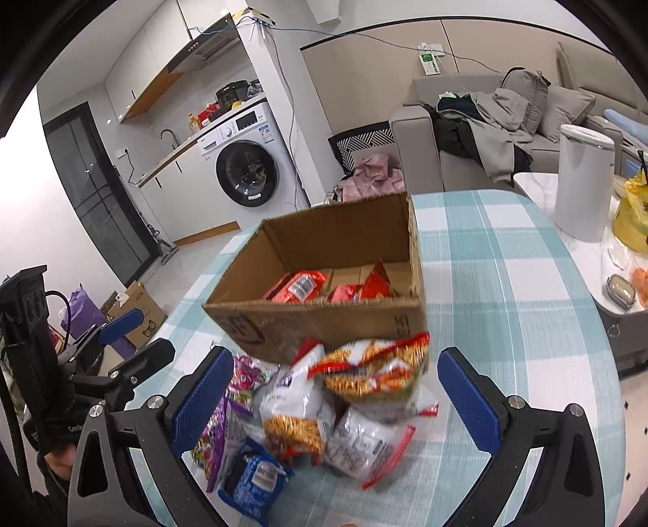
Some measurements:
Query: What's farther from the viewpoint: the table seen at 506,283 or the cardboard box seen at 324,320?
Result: the table
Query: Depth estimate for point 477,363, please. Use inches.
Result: ~7.9 in
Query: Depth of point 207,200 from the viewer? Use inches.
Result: ~74.6 in
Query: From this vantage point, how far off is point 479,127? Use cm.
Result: ~97.1 cm
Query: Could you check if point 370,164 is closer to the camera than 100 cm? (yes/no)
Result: no
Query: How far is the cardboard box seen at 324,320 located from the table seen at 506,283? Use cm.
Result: ~22.8 cm
